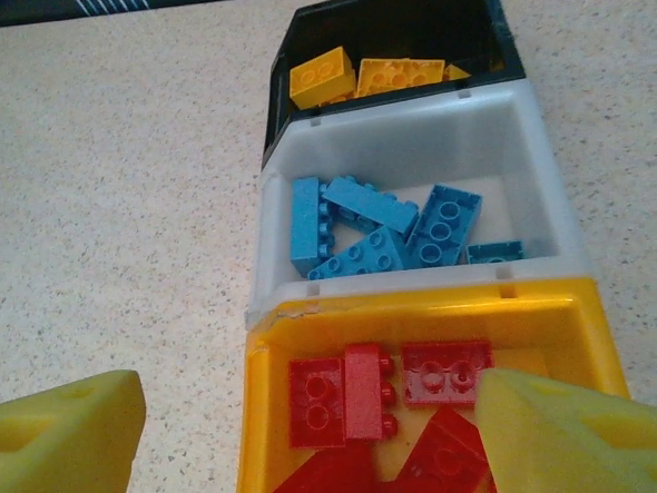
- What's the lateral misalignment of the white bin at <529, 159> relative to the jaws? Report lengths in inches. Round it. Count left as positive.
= -5
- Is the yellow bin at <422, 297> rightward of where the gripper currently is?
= yes
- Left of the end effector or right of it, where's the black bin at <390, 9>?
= right
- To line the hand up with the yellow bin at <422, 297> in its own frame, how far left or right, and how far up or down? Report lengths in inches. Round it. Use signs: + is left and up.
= [-2, -2]
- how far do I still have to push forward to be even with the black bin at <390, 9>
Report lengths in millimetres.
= 301
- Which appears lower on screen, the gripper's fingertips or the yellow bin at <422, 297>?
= the gripper's fingertips
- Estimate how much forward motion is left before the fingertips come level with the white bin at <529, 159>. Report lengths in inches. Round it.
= 6
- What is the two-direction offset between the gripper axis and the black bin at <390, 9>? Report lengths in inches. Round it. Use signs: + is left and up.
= [-3, 3]
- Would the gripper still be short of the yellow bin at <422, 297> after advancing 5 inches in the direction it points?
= no
